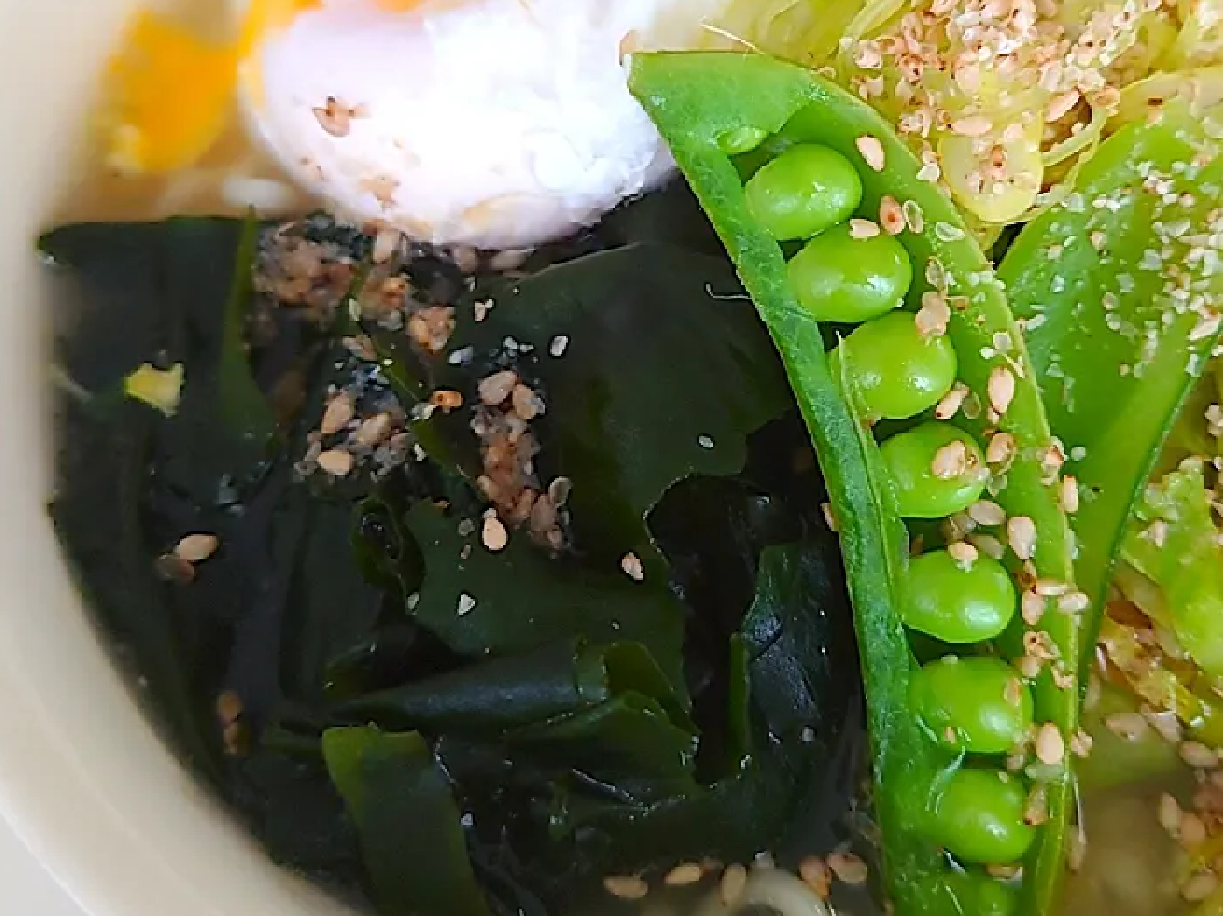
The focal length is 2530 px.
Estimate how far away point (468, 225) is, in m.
0.234
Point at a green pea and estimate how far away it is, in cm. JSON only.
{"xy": [850, 275], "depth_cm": 20.0}
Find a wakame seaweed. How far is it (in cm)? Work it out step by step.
Pixel: (444, 594)
Endpoints: (62, 319), (855, 776)
Span in the image = √((855 - 62)² + (776 - 319)²) = 915 px
Physical span ≈ 7.7 cm
Depth = focal length × physical span / span in the image = 2530 × 7.7 / 915 = 21.3 cm
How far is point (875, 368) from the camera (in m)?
0.200
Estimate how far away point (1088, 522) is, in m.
0.208
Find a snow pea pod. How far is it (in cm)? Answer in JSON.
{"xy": [913, 510], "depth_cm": 20.1}
